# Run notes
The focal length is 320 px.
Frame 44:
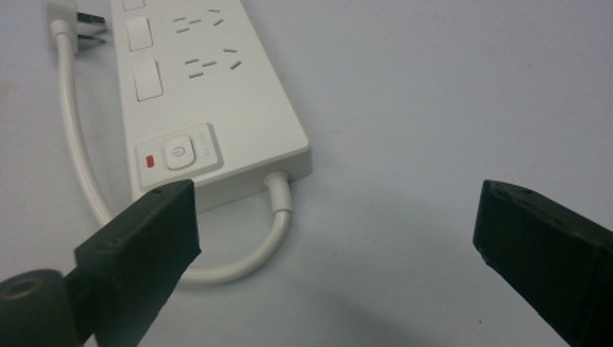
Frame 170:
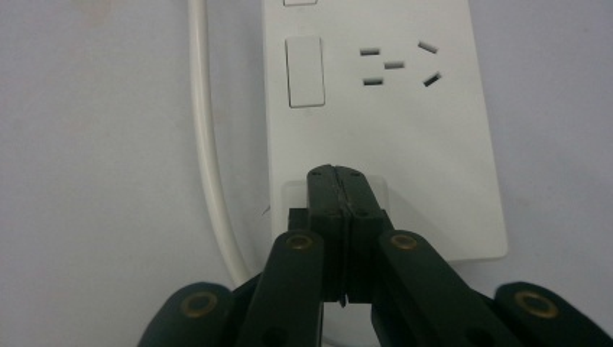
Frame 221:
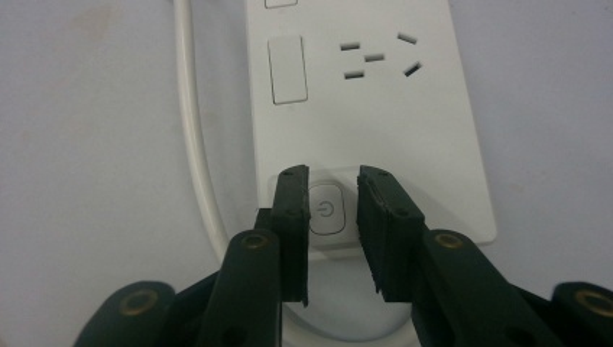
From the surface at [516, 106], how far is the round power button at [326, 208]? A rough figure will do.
roughly 10 centimeters
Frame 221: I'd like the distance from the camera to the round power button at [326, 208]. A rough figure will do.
roughly 11 centimeters
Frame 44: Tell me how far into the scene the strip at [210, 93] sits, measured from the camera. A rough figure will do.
roughly 17 centimeters
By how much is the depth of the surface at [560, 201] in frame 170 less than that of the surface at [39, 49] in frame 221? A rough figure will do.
3 centimeters
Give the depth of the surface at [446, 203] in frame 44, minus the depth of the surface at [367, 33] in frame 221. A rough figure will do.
4 centimeters
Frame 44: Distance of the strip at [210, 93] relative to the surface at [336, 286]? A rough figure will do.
roughly 12 centimeters
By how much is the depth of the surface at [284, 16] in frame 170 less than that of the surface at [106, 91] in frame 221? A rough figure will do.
3 centimeters
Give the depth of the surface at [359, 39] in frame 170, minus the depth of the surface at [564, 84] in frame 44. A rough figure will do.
-8 centimeters
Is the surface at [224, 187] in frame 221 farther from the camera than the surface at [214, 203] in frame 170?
yes
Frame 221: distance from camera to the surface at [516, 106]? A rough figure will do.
roughly 14 centimeters
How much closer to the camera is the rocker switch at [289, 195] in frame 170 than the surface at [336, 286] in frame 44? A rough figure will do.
3 centimeters
